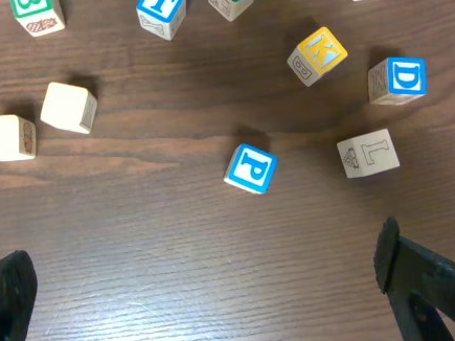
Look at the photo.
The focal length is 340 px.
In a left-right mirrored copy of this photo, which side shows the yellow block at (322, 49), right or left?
left
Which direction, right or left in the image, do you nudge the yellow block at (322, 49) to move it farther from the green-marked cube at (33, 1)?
right
